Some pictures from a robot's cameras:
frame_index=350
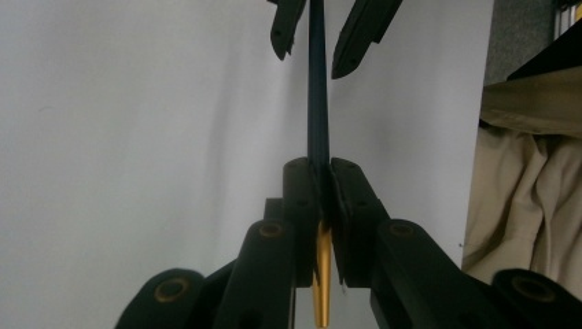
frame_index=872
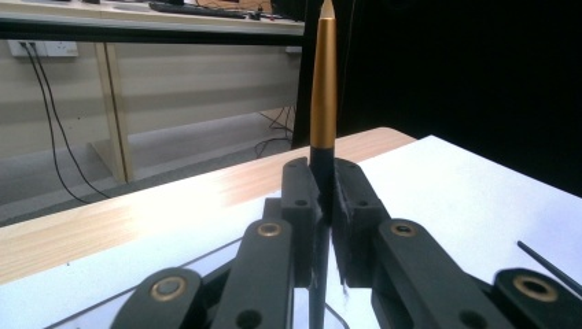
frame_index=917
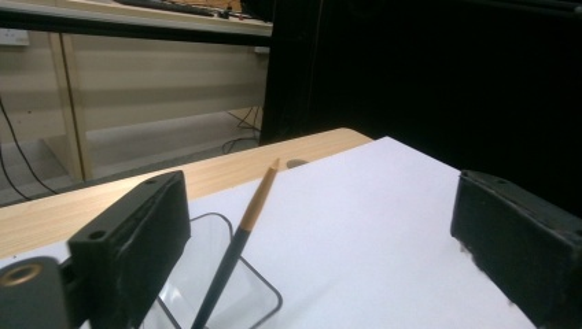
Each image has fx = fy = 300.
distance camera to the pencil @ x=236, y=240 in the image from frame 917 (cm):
16
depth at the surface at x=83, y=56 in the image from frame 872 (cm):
106
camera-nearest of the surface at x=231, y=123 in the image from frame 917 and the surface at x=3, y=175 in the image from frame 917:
surface at x=3, y=175 in the image from frame 917
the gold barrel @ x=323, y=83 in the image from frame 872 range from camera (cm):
9
